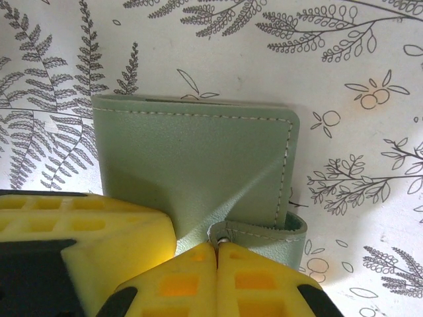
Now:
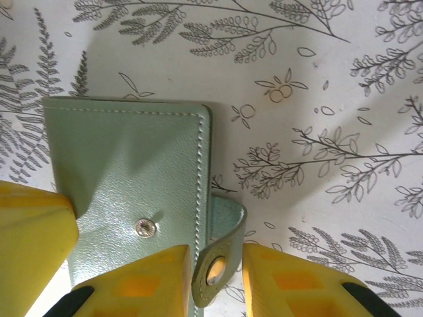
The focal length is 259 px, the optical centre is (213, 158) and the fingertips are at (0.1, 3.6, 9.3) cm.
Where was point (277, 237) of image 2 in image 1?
[349, 256]
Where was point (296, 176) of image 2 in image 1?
[380, 192]
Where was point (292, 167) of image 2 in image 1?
[377, 182]
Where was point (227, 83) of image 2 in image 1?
[309, 85]
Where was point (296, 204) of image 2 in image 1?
[376, 222]
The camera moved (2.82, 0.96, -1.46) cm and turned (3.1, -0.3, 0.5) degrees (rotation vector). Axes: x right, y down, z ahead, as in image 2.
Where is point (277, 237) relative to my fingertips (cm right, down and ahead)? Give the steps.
Match in image 1: (349, 256)
Lens distortion: small
Corrected for the turn = (349, 256) rotated by (-3.1, 0.3, -0.5) degrees = (355, 271)
Shift in x = 355 - 277 = 78 px
Pixels from centre = 355 - 213 = 142 px
Depth = (focal length * move right - pixels from centre * move ahead) / shift = (259 * 2.82 - 142 * (-1.46)) / 78 = (730.38 - (-207.32)) / 78 = 937.7 / 78 = 12.0 cm
Right of the camera = (x - centre x) * depth / focal length = (277 - 213) * 12.0 / 259 = 3.0 cm
Down from the camera = (y - centre y) * depth / focal length = (237 - 158) * 12.0 / 259 = 3.7 cm
Offset = (right, down, depth) - fingertips = (3.0, 3.7, 12.0) - (0.1, 3.6, 9.3) = (2.9, 0.1, 2.7) cm
Between the fingers? no
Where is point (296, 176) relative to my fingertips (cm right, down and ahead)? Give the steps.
Match in image 1: (380, 192)
Lens distortion: small
Corrected for the turn = (380, 192) rotated by (-3.1, 0.3, -0.5) degrees = (384, 205)
Shift in x = 384 - 296 = 88 px
Pixels from centre = 384 - 213 = 171 px
Depth = (focal length * move right - pixels from centre * move ahead) / shift = (259 * 2.82 - 171 * (-1.46)) / 88 = (730.38 - (-249.66)) / 88 = 980.04 / 88 = 11.1 cm
Right of the camera = (x - centre x) * depth / focal length = (296 - 213) * 11.1 / 259 = 3.6 cm
Down from the camera = (y - centre y) * depth / focal length = (176 - 158) * 11.1 / 259 = 0.8 cm
Offset = (right, down, depth) - fingertips = (3.6, 0.8, 11.1) - (0.1, 3.6, 9.3) = (3.5, -2.8, 1.8) cm
Between the fingers? no
